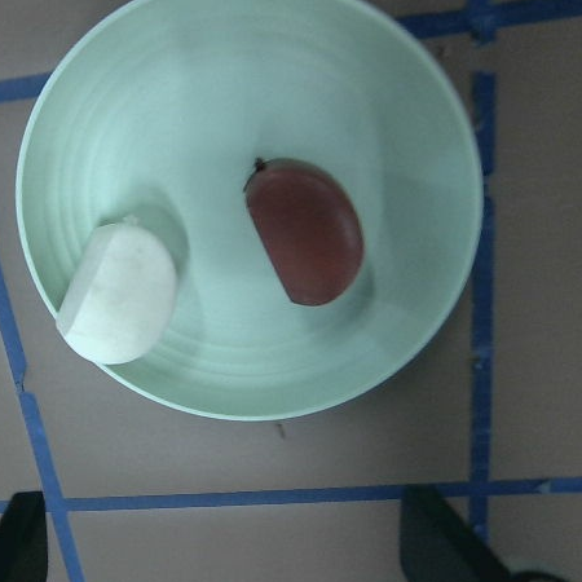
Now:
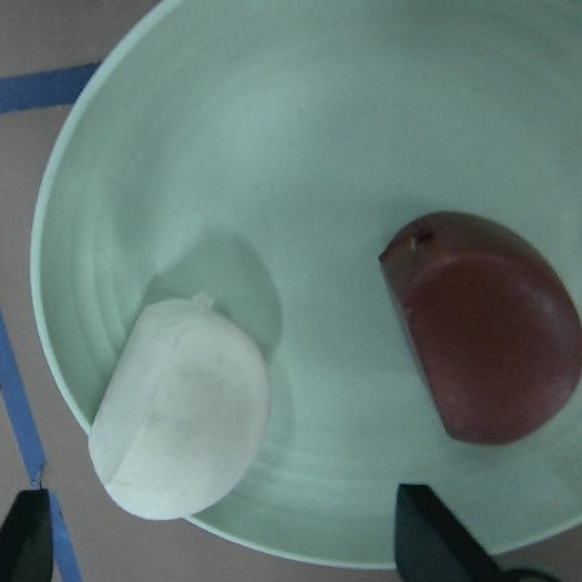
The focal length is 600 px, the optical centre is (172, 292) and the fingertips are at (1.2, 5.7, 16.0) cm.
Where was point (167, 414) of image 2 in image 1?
[105, 284]
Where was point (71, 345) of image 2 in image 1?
[44, 257]
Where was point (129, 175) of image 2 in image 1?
[80, 140]
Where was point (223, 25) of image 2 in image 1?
[134, 43]
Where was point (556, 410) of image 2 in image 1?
[352, 278]
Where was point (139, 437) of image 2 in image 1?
[86, 300]
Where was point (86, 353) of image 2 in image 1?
[54, 265]
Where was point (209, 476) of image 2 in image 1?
[135, 331]
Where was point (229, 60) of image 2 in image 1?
[140, 66]
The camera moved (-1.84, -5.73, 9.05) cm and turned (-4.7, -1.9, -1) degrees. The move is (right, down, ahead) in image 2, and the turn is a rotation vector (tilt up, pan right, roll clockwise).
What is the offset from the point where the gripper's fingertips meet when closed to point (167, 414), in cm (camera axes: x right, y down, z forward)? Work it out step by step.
Same point in image 1: (105, 284)
Lens distortion: small
Without the rotation = (105, 284) rotated by (4.7, 1.9, 1) degrees = (125, 234)
Shift in y = 234 − 414 = -180 px
Pixels from centre = 234 − 292 = -58 px
Depth = (focal length × move down − pixels from centre × move ahead) / shift = (600 × (-5.73) − (-58) × 9.05) / (-180) = (-3438 − (-524.9)) / (-180) = -2913.1 / (-180) = 16.2 cm
Right of the camera = (x − centre x) × depth / focal length = (167 − 172) × 16.2 / 600 = -0.1 cm
Down from the camera = (y − centre y) × depth / focal length = (414 − 292) × 16.2 / 600 = 3.3 cm
Offset = (right, down, depth) − fingertips = (-0.1, 3.3, 16.2) − (1.2, 5.7, 16.0) = (-1.3, -2.4, 0.2) cm
Between the fingers? no
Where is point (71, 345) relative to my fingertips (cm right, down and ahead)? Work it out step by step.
Same point in image 1: (44, 257)
Lens distortion: small
Without the rotation = (44, 257) rotated by (4.7, 1.9, 1) degrees = (65, 206)
Shift in y = 206 − 345 = -139 px
Pixels from centre = 206 − 292 = -86 px
Depth = (focal length × move down − pixels from centre × move ahead) / shift = (600 × (-5.73) − (-86) × 9.05) / (-139) = (-3438 − (-778.3)) / (-139) = -2659.7 / (-139) = 19.1 cm
Right of the camera = (x − centre x) × depth / focal length = (71 − 172) × 19.1 / 600 = -3.2 cm
Down from the camera = (y − centre y) × depth / focal length = (345 − 292) × 19.1 / 600 = 1.7 cm
Offset = (right, down, depth) − fingertips = (-3.2, 1.7, 19.1) − (1.2, 5.7, 16.0) = (-4.4, -4.0, 3.1) cm
Between the fingers? no
